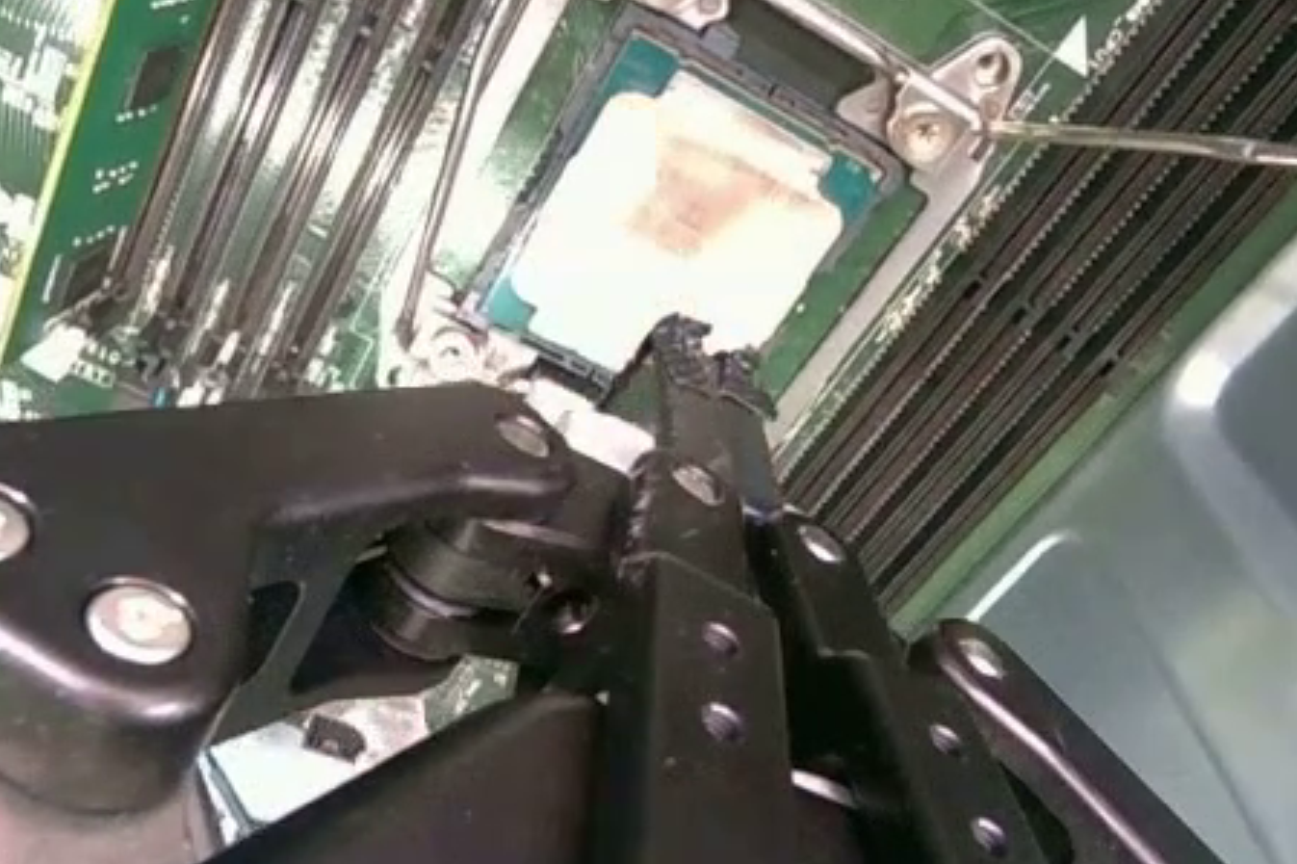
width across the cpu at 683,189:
43 mm
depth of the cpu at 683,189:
177 mm
